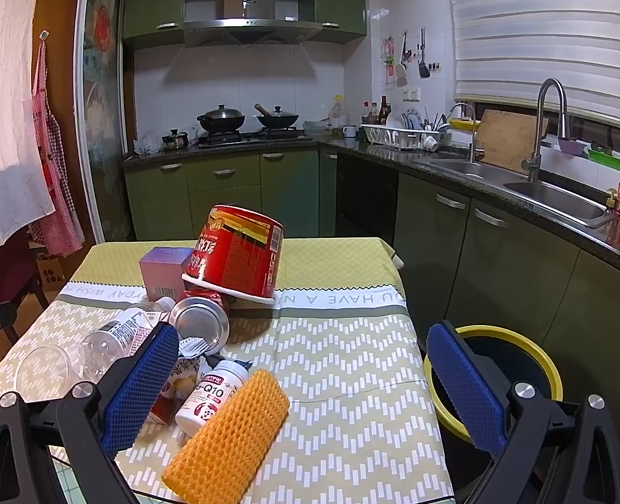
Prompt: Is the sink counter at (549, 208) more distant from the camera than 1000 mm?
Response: nope

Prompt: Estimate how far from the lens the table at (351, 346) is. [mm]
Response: around 331 mm

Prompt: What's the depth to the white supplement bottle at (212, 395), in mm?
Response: around 223 mm

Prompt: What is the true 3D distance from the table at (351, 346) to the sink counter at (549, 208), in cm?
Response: around 66.4 cm

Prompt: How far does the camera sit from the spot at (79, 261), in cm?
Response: around 120.7 cm

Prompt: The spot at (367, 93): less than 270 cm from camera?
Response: yep

